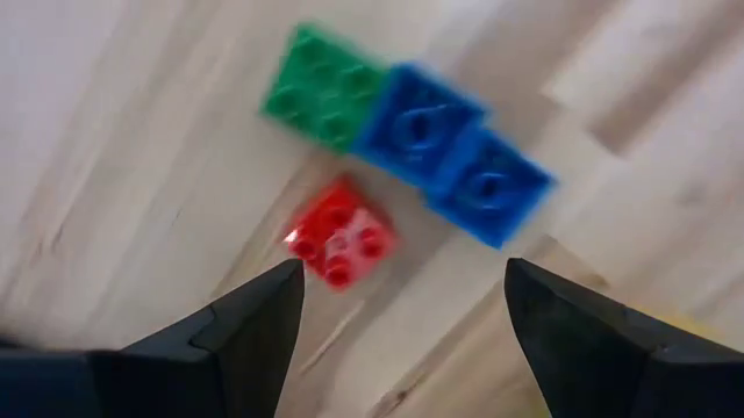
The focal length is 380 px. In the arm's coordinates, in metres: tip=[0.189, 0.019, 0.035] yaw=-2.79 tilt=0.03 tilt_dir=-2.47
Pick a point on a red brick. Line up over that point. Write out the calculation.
Red brick: pixel (338, 237)
Spot straight below the gripper: (396, 220)
Error right in the image: about -0.022 m
Error up in the image: about 0.002 m
Image right, in the arm's axes = (cos(yaw), sin(yaw)) = (cos(-2.79), sin(-2.79)) = (-0.939, -0.344)
Image up, in the arm's axes = (-sin(yaw), cos(yaw)) = (0.344, -0.939)
Move = error right * image right + error up * image up = -0.022 * (-0.939, -0.344) + 0.002 * (0.344, -0.939) = (0.021, 0.006) m
Goal = tip + move = (0.189, 0.019) + (0.021, 0.006) = (0.210, 0.025) m
Distance to move = sqrt(0.021^2 + 0.006^2) = 0.022 m
Lined up already (within 0.02 m)? 0.022 >= 0.02, so no
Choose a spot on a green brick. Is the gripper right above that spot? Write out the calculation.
Green brick: pixel (323, 86)
Spot straight below the gripper: (396, 220)
Error right in the image: about -0.024 m
Error up in the image: about 0.053 m
Image right, in the arm's axes = (cos(yaw), sin(yaw)) = (cos(-2.79), sin(-2.79)) = (-0.939, -0.344)
Image up, in the arm's axes = (-sin(yaw), cos(yaw)) = (0.344, -0.939)
Move = error right * image right + error up * image up = -0.024 * (-0.939, -0.344) + 0.053 * (0.344, -0.939) = (0.041, -0.042) m
Goal = tip + move = (0.189, 0.019) + (0.041, -0.042) = (0.230, -0.023) m
Distance to move = sqrt(0.041^2 + (-0.042)^2) = 0.059 m
Lined up (within 0.02 m)? 0.059 >= 0.02, so no
